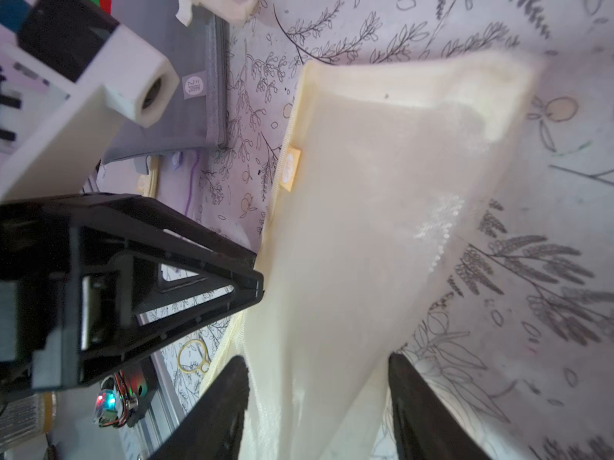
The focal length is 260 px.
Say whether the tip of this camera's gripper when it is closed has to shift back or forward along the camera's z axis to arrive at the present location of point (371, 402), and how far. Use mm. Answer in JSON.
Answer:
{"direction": "forward", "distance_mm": 30}

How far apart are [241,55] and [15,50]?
135 millimetres

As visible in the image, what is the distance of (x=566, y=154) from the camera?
0.085 m

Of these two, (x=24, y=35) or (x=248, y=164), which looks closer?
(x=24, y=35)

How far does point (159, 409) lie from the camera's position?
0.856 feet

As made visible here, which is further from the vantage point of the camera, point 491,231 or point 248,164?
point 248,164

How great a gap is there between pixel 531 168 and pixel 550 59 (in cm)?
3.7

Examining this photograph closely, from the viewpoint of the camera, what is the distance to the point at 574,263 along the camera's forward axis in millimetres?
84

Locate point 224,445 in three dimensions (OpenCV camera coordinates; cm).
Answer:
(-2.5, 6.1, 8.0)

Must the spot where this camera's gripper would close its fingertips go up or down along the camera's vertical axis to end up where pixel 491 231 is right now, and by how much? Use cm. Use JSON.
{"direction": "up", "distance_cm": 4.8}

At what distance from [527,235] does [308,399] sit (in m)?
0.130

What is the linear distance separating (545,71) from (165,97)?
15.4 cm

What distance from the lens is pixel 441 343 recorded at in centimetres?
10.8

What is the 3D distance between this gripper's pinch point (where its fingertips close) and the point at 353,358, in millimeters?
41

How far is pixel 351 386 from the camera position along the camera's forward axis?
0.430 feet

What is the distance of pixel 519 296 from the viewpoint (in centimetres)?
9.2

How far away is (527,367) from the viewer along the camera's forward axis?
3.56 inches

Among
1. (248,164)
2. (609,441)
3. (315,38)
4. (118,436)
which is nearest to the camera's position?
(609,441)

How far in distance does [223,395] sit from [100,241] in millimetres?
76

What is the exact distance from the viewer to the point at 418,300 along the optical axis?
0.373 feet

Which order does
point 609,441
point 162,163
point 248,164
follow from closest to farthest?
point 609,441
point 248,164
point 162,163

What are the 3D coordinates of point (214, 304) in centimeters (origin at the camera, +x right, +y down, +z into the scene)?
(-4.7, 3.6, 13.5)

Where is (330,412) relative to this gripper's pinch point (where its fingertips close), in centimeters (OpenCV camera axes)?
(0.9, 4.1, 4.2)

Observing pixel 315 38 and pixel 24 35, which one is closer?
pixel 24 35

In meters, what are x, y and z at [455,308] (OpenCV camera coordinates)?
(0.062, 0.030, 0.105)

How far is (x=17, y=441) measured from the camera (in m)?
0.485

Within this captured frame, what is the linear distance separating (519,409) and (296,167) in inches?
5.67
